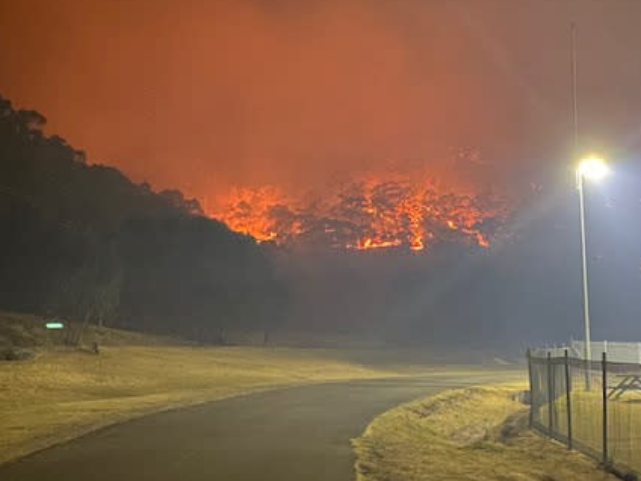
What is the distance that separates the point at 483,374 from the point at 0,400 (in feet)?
121

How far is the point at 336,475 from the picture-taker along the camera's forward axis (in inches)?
561

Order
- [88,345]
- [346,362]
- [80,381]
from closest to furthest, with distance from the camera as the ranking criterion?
1. [80,381]
2. [88,345]
3. [346,362]

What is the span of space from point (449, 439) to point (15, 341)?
3849 centimetres

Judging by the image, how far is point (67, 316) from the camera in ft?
237

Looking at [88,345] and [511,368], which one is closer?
[88,345]

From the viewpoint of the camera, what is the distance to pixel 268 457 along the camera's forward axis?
1626 centimetres

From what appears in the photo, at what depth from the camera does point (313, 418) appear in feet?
79.7

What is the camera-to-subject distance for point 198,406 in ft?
91.7

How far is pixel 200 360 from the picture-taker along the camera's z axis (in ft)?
190

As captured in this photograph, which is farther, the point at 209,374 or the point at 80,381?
the point at 209,374

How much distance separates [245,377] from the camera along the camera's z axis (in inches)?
1983

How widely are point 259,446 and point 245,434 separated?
2.12m

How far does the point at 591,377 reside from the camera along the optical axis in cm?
3375

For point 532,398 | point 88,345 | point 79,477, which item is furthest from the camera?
point 88,345

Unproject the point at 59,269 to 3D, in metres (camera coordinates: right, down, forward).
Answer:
(-20.96, 2.38, 73.72)

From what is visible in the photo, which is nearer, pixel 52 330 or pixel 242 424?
pixel 242 424

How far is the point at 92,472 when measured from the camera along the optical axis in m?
14.2

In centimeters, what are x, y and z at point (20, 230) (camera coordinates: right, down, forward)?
(-2409, -78, 7369)

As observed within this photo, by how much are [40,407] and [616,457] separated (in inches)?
679

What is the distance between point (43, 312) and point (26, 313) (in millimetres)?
2725

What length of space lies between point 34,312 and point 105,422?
53.4 metres

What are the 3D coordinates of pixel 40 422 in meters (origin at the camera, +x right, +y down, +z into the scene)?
(-6.87, 4.46, 22.46)
